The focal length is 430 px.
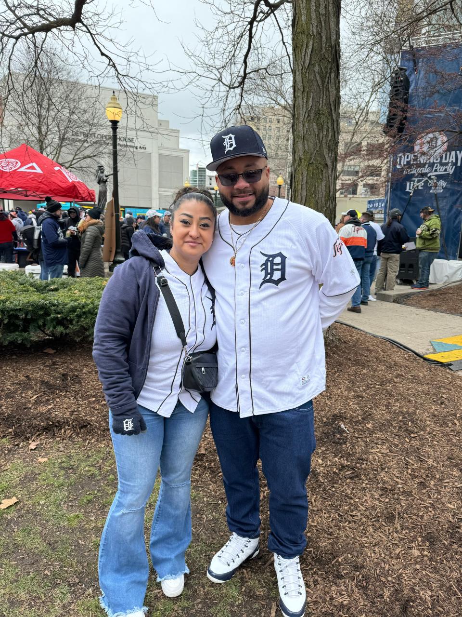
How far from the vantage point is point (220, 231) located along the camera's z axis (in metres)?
2.05

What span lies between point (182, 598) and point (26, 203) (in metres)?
51.4

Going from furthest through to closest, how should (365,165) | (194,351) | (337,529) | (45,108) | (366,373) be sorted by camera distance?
(45,108) → (365,165) → (366,373) → (337,529) → (194,351)

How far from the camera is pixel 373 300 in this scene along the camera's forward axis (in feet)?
33.2

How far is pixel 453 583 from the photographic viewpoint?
7.07ft

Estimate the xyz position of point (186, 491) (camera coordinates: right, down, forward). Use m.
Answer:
(-0.21, 0.87, 2.03)

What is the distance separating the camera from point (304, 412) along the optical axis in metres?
1.93

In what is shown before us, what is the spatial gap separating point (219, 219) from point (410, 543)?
6.84 feet

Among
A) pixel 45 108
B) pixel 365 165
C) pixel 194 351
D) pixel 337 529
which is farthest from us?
pixel 45 108

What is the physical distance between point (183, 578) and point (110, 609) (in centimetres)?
37

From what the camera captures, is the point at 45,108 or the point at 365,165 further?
the point at 45,108

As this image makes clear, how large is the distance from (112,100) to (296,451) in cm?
1008

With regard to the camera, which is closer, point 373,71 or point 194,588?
point 194,588

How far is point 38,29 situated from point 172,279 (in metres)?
5.83

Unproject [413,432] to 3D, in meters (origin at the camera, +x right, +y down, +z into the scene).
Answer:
(1.50, 1.02, 3.51)

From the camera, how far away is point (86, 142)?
26125 mm

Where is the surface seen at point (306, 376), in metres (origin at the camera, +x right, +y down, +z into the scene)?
(0.34, 0.31, 1.93)

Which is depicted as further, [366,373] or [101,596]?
[366,373]

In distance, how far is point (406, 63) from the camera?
1144 centimetres

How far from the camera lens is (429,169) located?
1217cm

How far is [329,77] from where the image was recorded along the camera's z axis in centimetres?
411

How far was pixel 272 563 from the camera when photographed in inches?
90.7

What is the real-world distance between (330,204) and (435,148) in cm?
700
